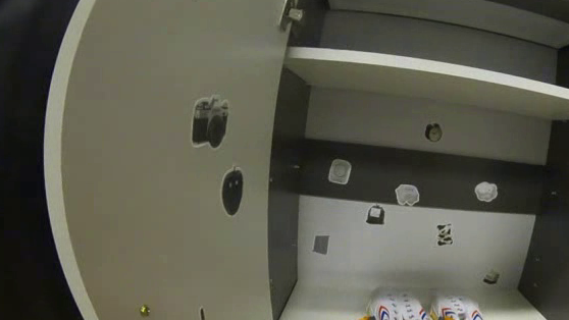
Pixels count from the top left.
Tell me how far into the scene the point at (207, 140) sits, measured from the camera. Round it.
Looks like 21 centimeters.

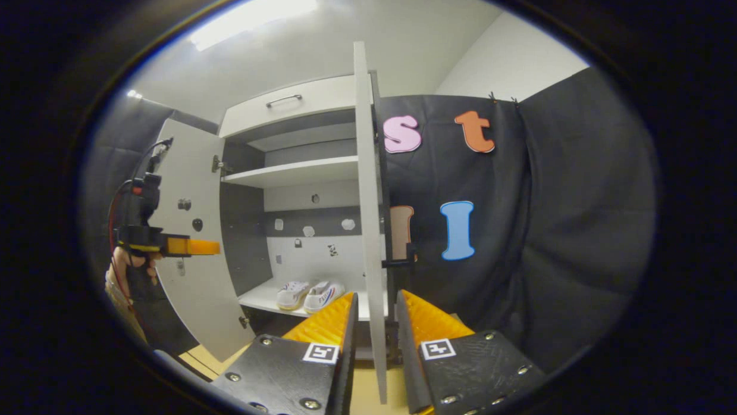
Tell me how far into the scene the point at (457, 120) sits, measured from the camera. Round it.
Looks like 84 centimeters.

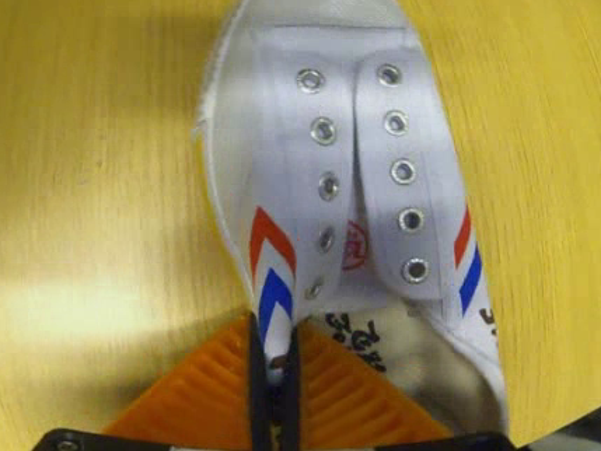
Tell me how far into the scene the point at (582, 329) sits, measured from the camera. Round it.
Looks like 21 centimeters.

